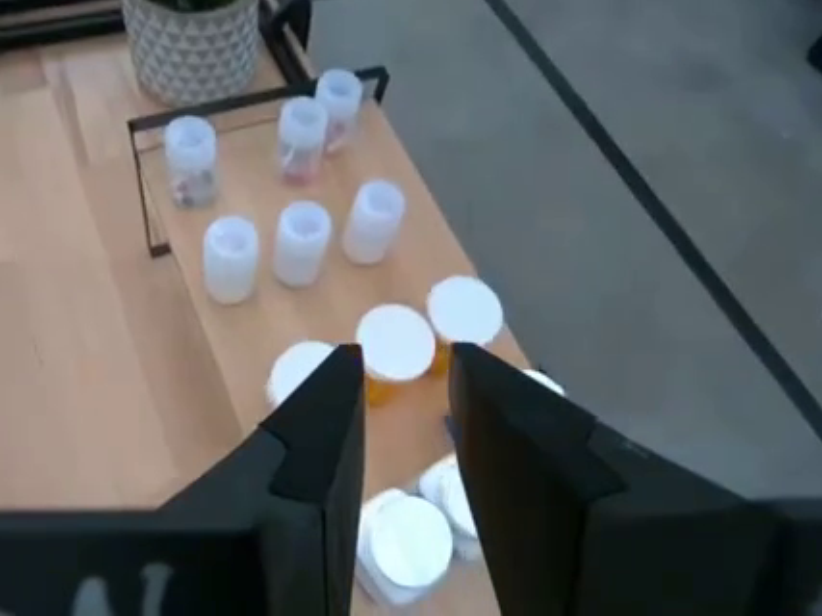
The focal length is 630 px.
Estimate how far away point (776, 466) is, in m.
1.463
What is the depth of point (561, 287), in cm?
159.5
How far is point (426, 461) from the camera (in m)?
0.387
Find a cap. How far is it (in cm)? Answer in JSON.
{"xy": [462, 301], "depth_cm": 36.7}
